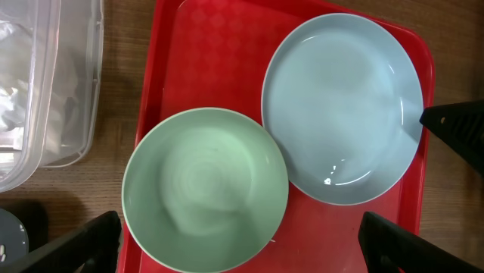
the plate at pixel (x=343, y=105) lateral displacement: Right 107 millimeters
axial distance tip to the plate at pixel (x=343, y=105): 177 millimeters
